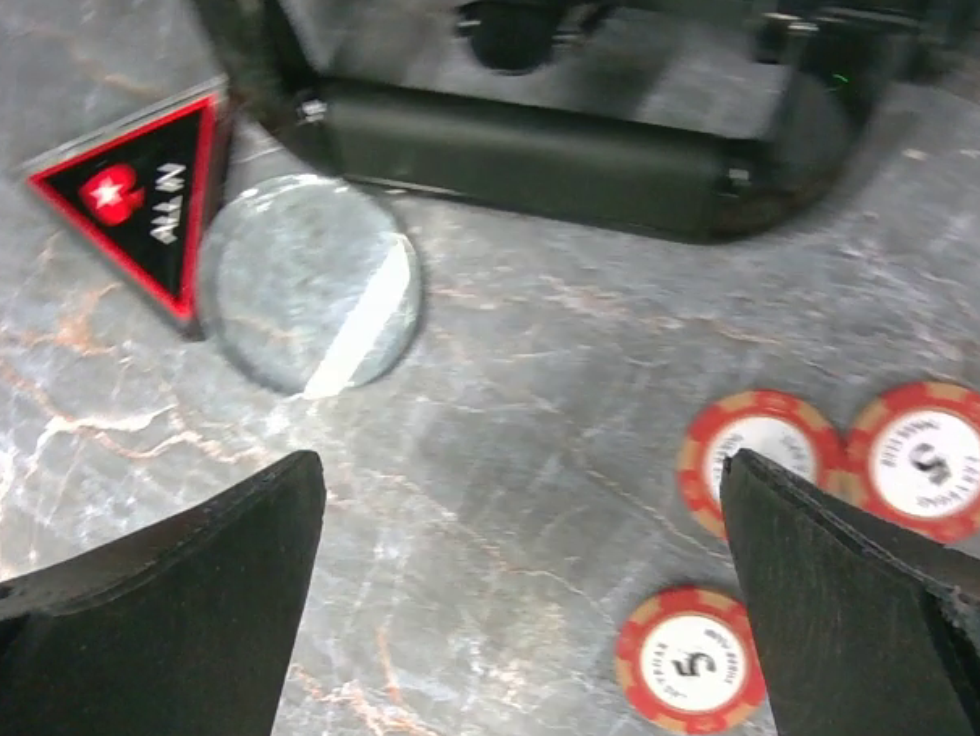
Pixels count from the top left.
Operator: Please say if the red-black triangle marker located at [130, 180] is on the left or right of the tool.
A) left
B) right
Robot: A
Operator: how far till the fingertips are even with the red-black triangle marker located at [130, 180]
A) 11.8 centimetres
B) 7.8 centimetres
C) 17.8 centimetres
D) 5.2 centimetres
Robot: B
